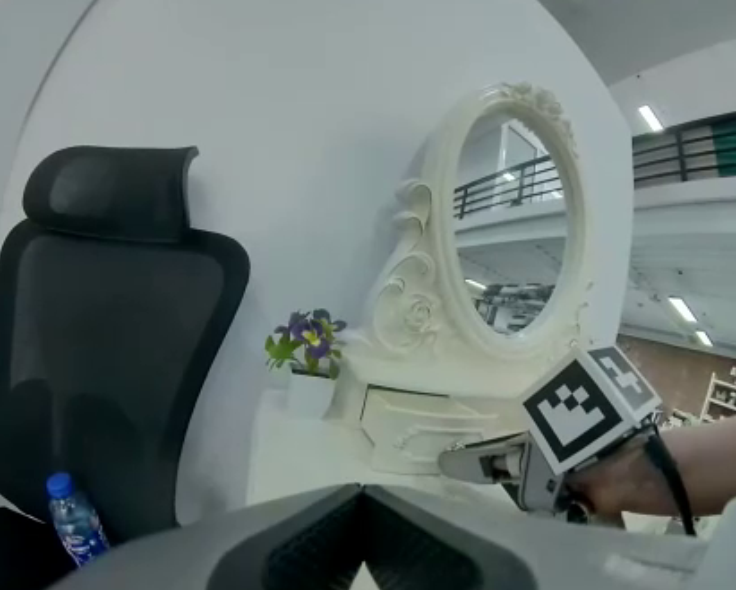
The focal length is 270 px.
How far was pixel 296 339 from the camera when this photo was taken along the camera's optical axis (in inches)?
13.65

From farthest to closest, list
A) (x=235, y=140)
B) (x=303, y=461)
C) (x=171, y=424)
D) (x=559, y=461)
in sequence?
(x=235, y=140), (x=171, y=424), (x=303, y=461), (x=559, y=461)

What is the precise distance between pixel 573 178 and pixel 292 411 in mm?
901

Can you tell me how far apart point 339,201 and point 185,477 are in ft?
2.12

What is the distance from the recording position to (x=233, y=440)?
0.45 metres

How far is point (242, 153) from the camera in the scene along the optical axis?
479mm

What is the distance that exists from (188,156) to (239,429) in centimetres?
48.5

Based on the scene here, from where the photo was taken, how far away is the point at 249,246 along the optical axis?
484 mm

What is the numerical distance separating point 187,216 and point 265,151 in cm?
23.0

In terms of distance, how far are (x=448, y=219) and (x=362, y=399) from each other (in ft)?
1.16

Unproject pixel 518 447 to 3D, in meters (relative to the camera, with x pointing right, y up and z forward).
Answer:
(0.120, -0.114, 0.174)

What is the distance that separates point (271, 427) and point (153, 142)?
572mm

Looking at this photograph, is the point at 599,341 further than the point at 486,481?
Yes

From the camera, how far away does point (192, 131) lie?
0.45 metres

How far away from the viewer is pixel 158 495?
0.807 ft

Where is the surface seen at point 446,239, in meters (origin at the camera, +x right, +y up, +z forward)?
(0.143, 0.104, 0.493)

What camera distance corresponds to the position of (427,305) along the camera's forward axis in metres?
0.48

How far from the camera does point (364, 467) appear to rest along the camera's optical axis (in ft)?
0.89

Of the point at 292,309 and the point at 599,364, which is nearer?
the point at 599,364

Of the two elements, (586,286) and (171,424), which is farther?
(586,286)

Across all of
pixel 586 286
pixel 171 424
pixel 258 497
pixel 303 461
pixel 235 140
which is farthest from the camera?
pixel 586 286

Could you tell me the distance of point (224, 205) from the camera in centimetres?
47.1

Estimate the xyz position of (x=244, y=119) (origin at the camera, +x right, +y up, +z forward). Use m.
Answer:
(-0.234, 0.354, 0.476)
